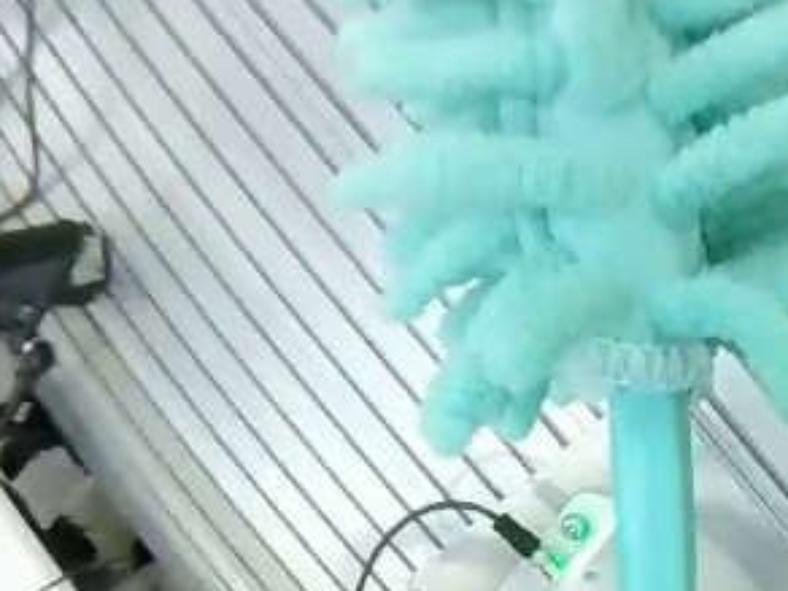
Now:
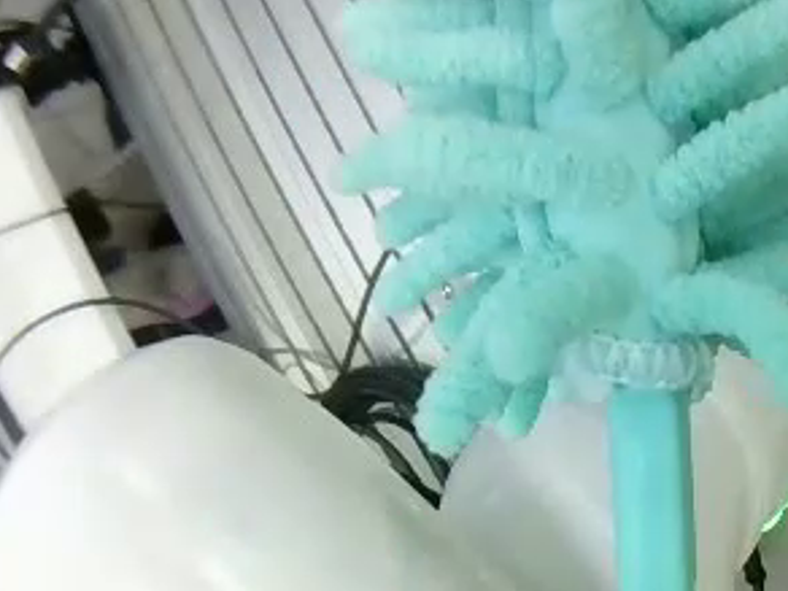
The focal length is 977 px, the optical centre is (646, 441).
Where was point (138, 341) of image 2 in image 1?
out of view
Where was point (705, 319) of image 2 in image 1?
moved
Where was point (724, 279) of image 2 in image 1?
moved
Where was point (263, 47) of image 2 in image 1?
[209, 404]
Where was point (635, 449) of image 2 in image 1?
moved
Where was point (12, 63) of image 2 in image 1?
out of view
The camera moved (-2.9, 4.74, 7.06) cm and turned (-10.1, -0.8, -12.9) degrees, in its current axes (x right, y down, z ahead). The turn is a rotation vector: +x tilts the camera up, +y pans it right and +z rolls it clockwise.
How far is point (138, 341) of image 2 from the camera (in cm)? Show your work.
Same point in image 1: out of view, so can't triangulate
Estimated depth ≈ 61.3 cm
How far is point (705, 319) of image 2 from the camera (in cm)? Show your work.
Same point in image 1: it moved, so can't triangulate
Estimated depth ≈ 10.5 cm
